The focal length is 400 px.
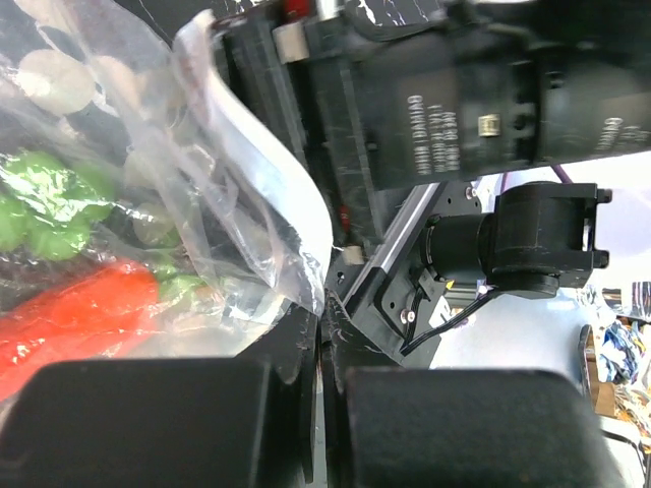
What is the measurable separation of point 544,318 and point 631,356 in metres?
2.94

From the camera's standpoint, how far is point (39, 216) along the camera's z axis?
190 millimetres

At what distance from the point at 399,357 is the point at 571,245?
172mm

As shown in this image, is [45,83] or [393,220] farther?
[393,220]

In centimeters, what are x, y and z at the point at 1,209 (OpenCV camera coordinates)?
(-14.9, -1.7, 18.0)

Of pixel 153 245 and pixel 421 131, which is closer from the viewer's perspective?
pixel 421 131

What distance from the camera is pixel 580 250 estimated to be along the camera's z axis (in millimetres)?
275

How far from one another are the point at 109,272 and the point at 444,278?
29.4cm

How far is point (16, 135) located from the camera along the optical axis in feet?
0.62

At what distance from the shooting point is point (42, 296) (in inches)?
7.58

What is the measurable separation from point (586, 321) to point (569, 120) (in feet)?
2.42

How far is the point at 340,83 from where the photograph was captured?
4.63 inches

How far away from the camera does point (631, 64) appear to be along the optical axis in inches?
3.93

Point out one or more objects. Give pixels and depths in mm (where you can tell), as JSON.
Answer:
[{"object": "white zip strip", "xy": [254, 162], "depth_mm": 123}, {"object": "bag", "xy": [203, 233]}]

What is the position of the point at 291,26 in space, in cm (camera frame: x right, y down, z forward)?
(-1.0, -6.0, 10.6)

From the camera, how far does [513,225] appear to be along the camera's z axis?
305 mm

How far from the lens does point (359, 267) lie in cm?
36.3

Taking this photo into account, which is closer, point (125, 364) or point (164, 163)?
point (125, 364)
